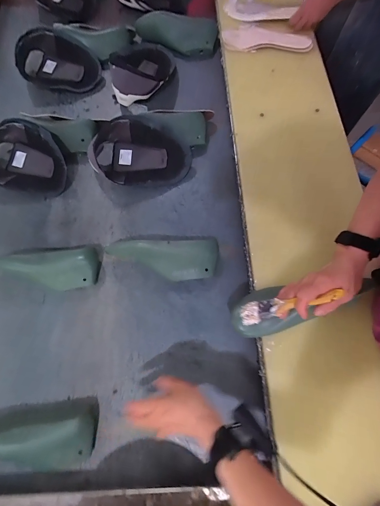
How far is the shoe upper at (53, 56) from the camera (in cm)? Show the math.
Edges: (16, 41), (96, 86)
Actual size: about 27.1 cm
Size in pixels = sqrt((96 - 16)^2 + (86 - 41)^2) = 92 px
Focal length: about 260 px
Distance = focal length * actual size / size in pixels = 260 * 27.1 / 92 = 76.6 cm
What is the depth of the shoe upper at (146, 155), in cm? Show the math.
Edges: (87, 153), (191, 153)
Actual size: about 26.5 cm
Size in pixels = 191 - 87 = 104 px
Distance = focal length * actual size / size in pixels = 260 * 26.5 / 104 = 66.2 cm
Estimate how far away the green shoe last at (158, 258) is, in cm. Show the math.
Edges: (105, 252), (219, 252)
Actual size: about 25.0 cm
Size in pixels = 219 - 105 = 114 px
Distance = focal length * actual size / size in pixels = 260 * 25.0 / 114 = 57.0 cm
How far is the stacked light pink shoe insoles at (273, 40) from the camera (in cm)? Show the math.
Edges: (221, 37), (313, 39)
Actual size: about 26.9 cm
Size in pixels = sqrt((313 - 221)^2 + (39 - 37)^2) = 92 px
Distance = focal length * actual size / size in pixels = 260 * 26.9 / 92 = 76.0 cm
